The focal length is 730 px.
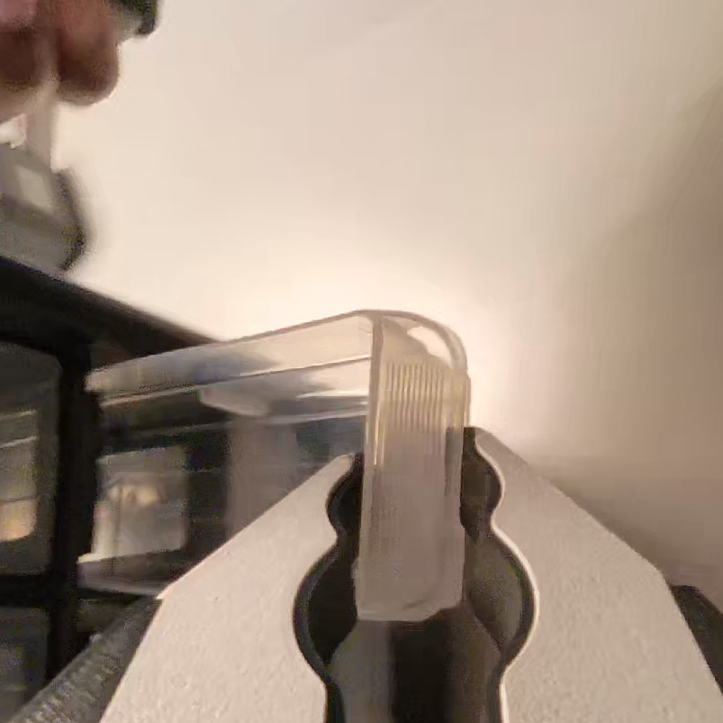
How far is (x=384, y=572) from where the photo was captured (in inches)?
4.96

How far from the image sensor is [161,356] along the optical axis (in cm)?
18.0

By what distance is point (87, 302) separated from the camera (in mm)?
182

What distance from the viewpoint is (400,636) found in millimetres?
266

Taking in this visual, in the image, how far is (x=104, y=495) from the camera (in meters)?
0.20

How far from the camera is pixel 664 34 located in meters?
0.29
